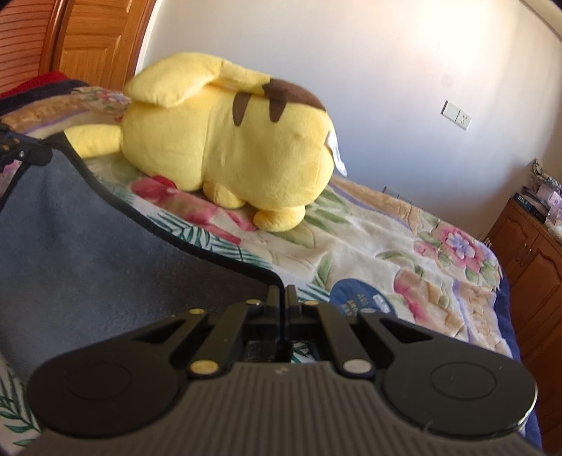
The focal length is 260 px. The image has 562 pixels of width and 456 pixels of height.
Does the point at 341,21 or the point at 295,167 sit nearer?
the point at 295,167

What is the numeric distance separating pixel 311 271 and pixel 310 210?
0.516ft

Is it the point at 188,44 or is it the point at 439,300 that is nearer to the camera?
the point at 439,300

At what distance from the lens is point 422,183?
123.0 cm

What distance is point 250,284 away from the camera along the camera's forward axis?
0.530 ft

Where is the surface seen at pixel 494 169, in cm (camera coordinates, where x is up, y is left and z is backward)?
(33.8, -116.2, -105.1)

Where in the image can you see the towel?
(88, 246)

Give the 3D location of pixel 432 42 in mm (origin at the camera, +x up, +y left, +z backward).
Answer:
(932, -737, -868)

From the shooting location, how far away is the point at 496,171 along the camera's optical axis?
41.20 inches

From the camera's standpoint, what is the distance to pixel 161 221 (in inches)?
11.24

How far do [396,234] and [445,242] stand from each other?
0.547ft

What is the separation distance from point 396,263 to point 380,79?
1.047m

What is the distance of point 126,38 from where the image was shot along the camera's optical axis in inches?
40.18

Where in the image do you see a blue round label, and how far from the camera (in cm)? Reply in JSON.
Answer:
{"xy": [358, 298], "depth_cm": 20.6}

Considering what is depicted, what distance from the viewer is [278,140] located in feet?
1.111

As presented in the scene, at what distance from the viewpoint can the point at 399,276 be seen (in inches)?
15.87

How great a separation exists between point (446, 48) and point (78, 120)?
1510 mm

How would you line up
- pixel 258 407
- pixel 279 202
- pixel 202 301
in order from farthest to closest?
pixel 279 202 > pixel 202 301 > pixel 258 407

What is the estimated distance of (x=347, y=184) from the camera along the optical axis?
0.608 meters
